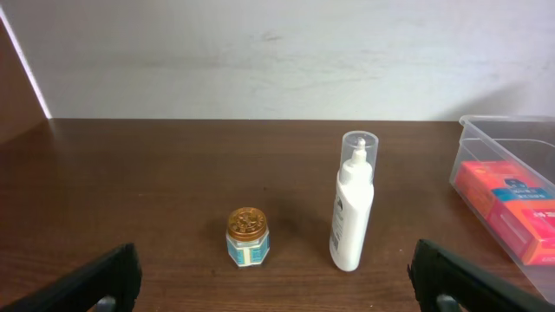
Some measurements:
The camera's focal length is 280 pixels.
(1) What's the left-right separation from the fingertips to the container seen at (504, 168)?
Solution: Close to 24.9 cm right.
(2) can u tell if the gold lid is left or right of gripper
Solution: From what I can see, left.
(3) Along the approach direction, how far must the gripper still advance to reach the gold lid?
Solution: 14.6 cm more.
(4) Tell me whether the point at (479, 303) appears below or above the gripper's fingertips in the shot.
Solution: In the shot, the point at (479, 303) is below the gripper's fingertips.
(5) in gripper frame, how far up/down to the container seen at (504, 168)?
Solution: Go 7.5 cm down.
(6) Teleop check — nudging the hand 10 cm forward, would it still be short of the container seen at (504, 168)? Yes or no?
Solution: Yes
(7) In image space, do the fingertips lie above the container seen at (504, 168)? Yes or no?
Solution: No.
